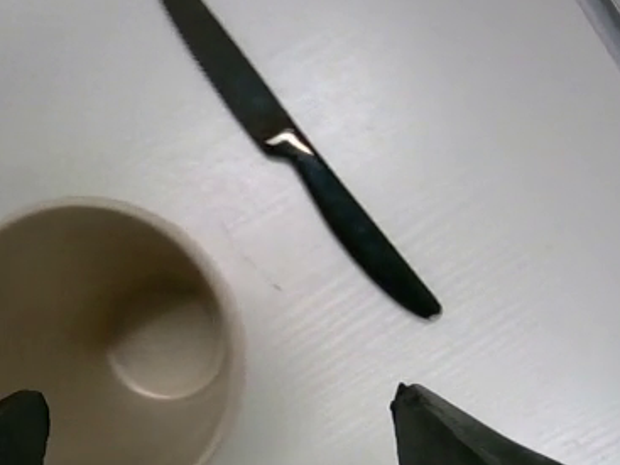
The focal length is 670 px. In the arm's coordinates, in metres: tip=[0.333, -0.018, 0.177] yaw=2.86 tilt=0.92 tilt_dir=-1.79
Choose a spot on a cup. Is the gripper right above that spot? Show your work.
Cup: at (88, 303)
Where the gripper would land: (261, 373)
Offset right in the image ≈ -0.066 m
Offset up in the image ≈ 0.030 m
Image right, in the arm's axes = (cos(yaw), sin(yaw)) = (cos(2.86), sin(2.86)) = (-0.961, 0.278)
Image up, in the arm's axes = (-sin(yaw), cos(yaw)) = (-0.278, -0.961)
Move = offset right * image right + offset up * image up = -0.066 * (-0.961, 0.278) + 0.030 * (-0.278, -0.961) = (0.055, -0.047) m
Target = tip + move = (0.333, -0.018) + (0.055, -0.047) = (0.388, -0.065) m
Distance to move = sqrt(0.055^2 + (-0.047)^2) = 0.072 m
Lined up (within 0.02 m)? 0.072 >= 0.02, so no
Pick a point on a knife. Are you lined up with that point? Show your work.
Knife: at (237, 83)
Where the gripper would land: (261, 373)
Offset right in the image ≈ -0.008 m
Offset up in the image ≈ 0.129 m
Image right, in the arm's axes = (cos(yaw), sin(yaw)) = (cos(2.86), sin(2.86)) = (-0.961, 0.278)
Image up, in the arm's axes = (-sin(yaw), cos(yaw)) = (-0.278, -0.961)
Move = offset right * image right + offset up * image up = -0.008 * (-0.961, 0.278) + 0.129 * (-0.278, -0.961) = (-0.028, -0.126) m
Target = tip + move = (0.333, -0.018) + (-0.028, -0.126) = (0.305, -0.144) m
Distance to move = sqrt((-0.028)^2 + (-0.126)^2) = 0.129 m
Lined up (within 0.02 m)? 0.129 >= 0.02, so no
